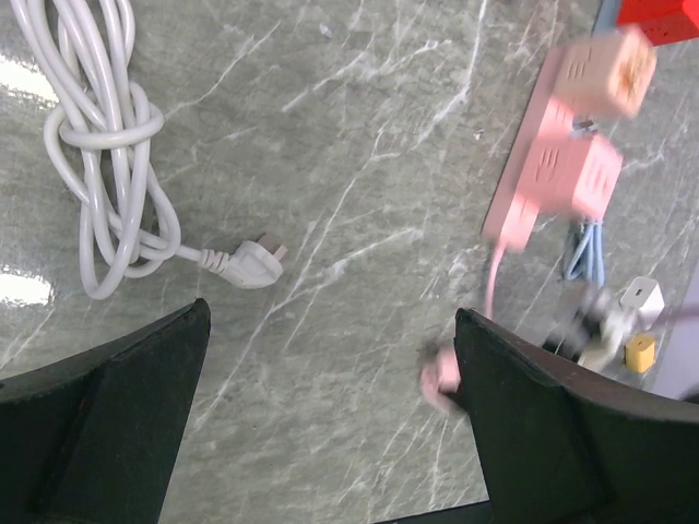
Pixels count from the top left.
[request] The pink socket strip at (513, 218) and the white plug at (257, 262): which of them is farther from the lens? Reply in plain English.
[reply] The pink socket strip is the farther one.
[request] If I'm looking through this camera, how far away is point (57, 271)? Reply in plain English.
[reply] Approximately 25.5 centimetres.
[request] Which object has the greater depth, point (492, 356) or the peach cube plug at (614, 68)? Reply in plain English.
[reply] The peach cube plug at (614, 68) is more distant.
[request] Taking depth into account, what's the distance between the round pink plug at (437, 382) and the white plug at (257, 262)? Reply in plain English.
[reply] Straight line: 22.7 centimetres.
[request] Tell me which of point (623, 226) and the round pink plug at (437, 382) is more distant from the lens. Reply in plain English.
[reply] Point (623, 226) is deeper.
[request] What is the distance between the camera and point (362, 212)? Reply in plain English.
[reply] About 35.6 centimetres.
